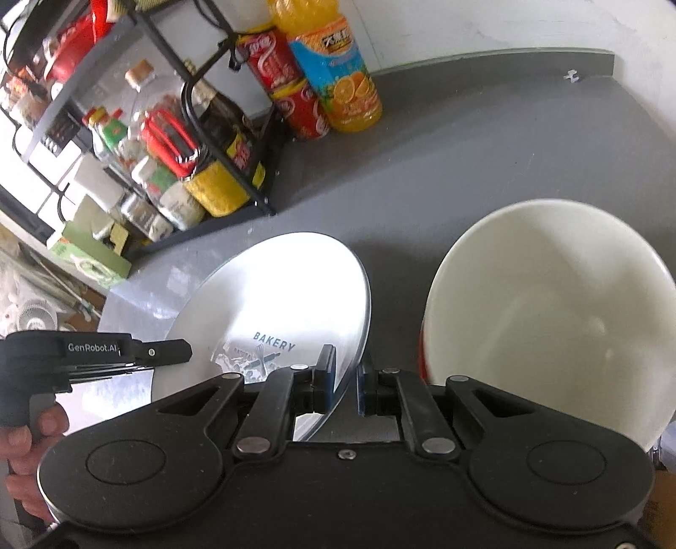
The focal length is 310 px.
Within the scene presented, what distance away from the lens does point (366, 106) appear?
373mm

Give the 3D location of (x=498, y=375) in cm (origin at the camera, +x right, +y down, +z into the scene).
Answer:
(10.1, 6.6, 18.5)

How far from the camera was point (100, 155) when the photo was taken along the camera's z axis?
35.2 cm

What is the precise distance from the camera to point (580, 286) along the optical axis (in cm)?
16.1

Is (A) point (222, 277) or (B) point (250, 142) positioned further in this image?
(B) point (250, 142)

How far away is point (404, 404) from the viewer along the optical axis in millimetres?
74

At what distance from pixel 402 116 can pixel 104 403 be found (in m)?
0.64

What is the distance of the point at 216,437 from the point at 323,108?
0.42m

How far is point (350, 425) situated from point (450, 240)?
0.616 ft

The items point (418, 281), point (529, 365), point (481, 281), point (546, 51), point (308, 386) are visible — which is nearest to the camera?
point (308, 386)

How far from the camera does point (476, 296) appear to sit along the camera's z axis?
0.17m

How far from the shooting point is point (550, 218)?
148 mm

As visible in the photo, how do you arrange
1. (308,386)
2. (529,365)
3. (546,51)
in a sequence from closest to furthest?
1. (308,386)
2. (529,365)
3. (546,51)

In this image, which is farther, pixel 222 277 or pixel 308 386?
pixel 222 277

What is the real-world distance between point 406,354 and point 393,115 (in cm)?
33.0

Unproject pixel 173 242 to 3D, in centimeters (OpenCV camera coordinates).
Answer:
(-27.9, -5.5, 44.0)

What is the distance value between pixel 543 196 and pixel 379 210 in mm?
176

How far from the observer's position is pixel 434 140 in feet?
1.14

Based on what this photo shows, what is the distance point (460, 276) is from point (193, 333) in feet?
0.57

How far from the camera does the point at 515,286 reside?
6.83 inches

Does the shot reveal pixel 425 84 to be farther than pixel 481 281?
Yes

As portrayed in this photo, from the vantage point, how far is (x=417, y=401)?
7.4 centimetres

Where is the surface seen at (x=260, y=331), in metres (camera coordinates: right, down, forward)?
(-0.055, 0.034, 0.190)
